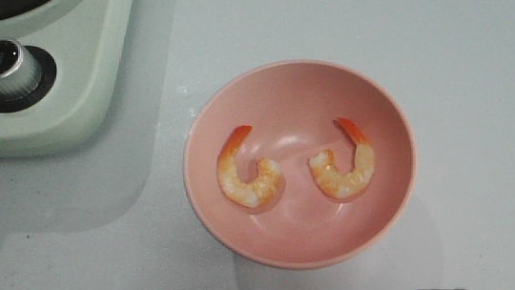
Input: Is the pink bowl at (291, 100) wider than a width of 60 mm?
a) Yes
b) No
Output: a
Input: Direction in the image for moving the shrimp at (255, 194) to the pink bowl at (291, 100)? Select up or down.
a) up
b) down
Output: a
